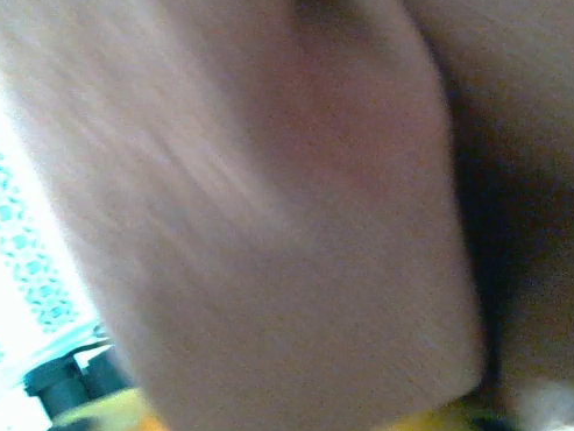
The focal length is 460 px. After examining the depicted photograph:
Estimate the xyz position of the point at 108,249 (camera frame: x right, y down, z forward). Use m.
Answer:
(-0.025, 0.005, 0.064)

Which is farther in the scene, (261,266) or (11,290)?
(11,290)

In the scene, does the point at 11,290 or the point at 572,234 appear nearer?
the point at 572,234

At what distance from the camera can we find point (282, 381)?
0.221ft

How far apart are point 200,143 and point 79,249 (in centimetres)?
2.2

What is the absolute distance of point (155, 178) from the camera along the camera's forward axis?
0.210 feet

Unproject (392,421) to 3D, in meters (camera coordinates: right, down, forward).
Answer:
(0.016, 0.032, 0.072)

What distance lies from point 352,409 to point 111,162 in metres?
0.051

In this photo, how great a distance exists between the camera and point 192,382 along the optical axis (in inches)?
2.61

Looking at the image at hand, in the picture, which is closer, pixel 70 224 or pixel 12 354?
pixel 70 224

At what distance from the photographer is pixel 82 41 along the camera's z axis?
61mm

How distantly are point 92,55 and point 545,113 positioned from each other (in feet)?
0.218

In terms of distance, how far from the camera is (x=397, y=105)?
68 millimetres

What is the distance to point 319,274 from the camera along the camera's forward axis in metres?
0.068

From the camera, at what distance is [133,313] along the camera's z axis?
6.5 centimetres

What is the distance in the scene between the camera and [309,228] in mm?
68

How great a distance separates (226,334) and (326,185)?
0.026 m

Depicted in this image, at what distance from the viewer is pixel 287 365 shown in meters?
0.067

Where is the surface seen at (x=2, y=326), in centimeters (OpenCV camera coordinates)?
(-46.7, 18.3, 74.9)

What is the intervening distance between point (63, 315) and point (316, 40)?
881 mm
